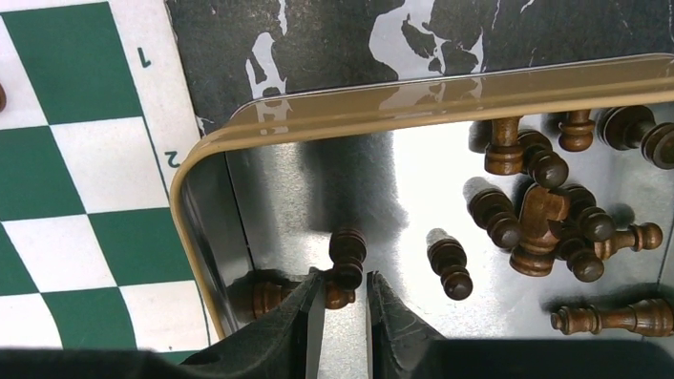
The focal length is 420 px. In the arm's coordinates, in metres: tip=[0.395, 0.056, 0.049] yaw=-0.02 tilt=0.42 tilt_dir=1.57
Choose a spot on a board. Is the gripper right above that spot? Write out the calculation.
Board: pixel (75, 274)
Spot straight below the gripper: (344, 256)
Gap right in the picture: about -0.121 m
Gap up in the picture: about -0.015 m
Picture right, in the arm's axes = (cos(yaw), sin(yaw)) = (cos(-0.02), sin(-0.02)) = (1.000, -0.020)
Picture up, in the arm's axes = (-sin(yaw), cos(yaw)) = (0.020, 1.000)
Move = gap right * picture right + gap up * picture up = -0.121 * (1.000, -0.020) + (-0.015) * (0.020, 1.000) = (-0.121, -0.013) m
Target = tip + move = (0.395, 0.056) + (-0.121, -0.013) = (0.274, 0.043) m
Length of the move = sqrt((-0.121)^2 + (-0.013)^2) = 0.122 m
Lined up (within 0.02 m)? 0.122 >= 0.02, so no
